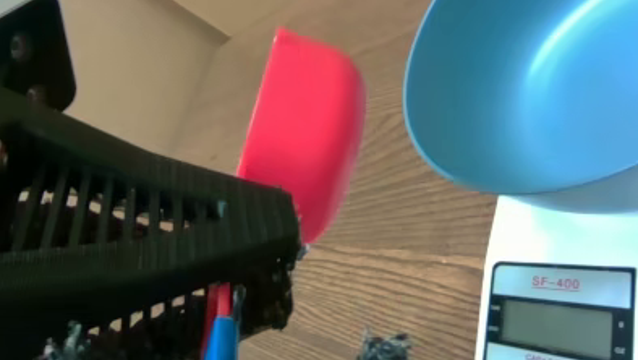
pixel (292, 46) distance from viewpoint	13.2 centimetres.
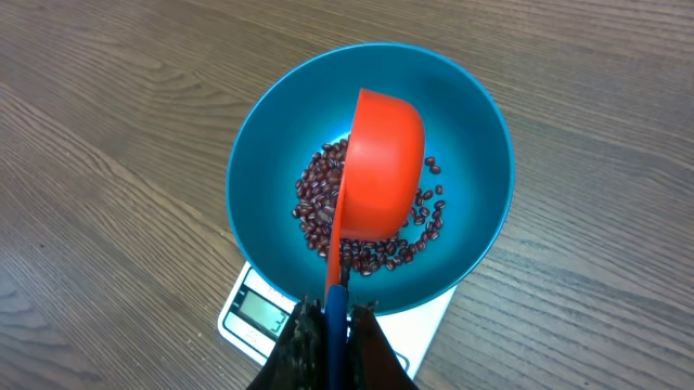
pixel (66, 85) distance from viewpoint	44.2 centimetres.
